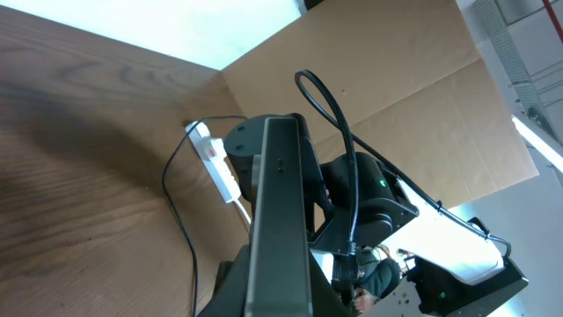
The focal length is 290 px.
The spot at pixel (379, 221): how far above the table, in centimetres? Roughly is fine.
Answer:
33 centimeters
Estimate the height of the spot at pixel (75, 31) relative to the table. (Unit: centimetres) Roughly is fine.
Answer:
0 centimeters
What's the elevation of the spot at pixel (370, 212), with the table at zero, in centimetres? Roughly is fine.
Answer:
32 centimeters
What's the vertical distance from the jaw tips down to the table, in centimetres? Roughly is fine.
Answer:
30 centimeters
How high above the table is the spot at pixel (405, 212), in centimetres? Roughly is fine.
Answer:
35 centimeters
